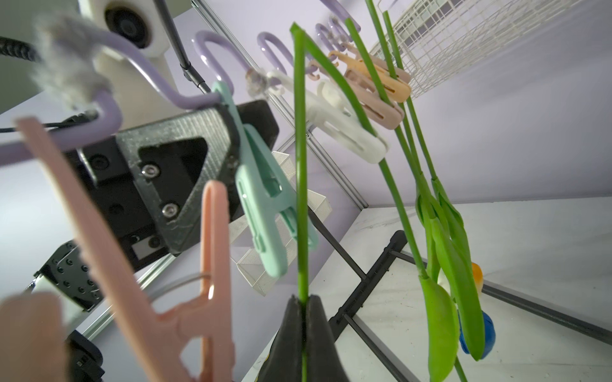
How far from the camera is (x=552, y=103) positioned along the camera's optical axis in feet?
1.055

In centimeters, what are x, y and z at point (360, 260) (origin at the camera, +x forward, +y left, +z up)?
(63.9, -17.3, -20.7)

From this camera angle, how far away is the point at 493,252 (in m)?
0.388

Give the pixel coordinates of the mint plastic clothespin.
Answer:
(265,204)

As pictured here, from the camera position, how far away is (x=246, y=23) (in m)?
0.660

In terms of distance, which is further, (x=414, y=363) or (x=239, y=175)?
(x=414, y=363)

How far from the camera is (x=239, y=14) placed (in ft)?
2.155

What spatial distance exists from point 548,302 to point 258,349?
2.382ft

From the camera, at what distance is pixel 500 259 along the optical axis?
370mm

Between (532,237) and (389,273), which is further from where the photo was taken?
(389,273)

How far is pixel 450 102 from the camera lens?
0.420m

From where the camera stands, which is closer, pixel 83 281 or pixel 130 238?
pixel 130 238

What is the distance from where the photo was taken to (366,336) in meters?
0.434

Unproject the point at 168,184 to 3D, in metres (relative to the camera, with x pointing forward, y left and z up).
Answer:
(0.110, 0.069, 0.001)

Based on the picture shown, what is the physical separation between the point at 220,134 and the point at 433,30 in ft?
1.363

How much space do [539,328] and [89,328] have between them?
925 millimetres

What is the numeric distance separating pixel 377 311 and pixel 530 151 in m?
0.406

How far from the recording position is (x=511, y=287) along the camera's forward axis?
332 millimetres
